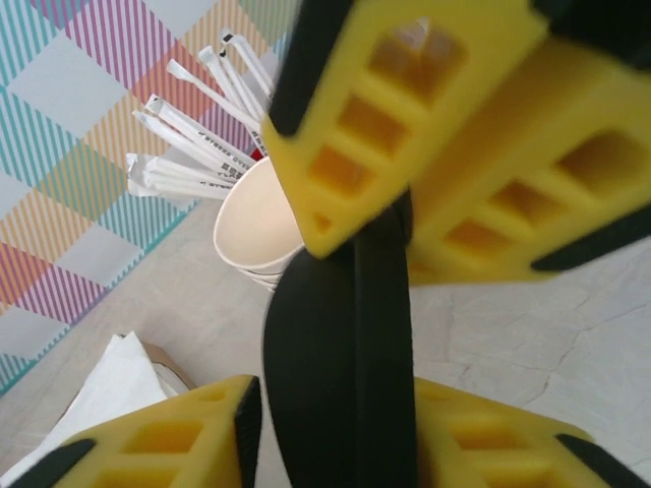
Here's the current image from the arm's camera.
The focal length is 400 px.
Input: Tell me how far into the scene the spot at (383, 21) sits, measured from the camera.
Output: 4.5 cm
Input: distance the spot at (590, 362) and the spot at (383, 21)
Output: 31.0 cm
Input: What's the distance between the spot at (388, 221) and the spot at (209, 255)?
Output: 48.2 cm
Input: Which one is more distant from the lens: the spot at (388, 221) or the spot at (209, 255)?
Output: the spot at (209, 255)
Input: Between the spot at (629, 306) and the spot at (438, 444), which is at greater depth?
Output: the spot at (629, 306)
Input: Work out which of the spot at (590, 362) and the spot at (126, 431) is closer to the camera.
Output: the spot at (126, 431)
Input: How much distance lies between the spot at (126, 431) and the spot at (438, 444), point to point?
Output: 5.0 cm
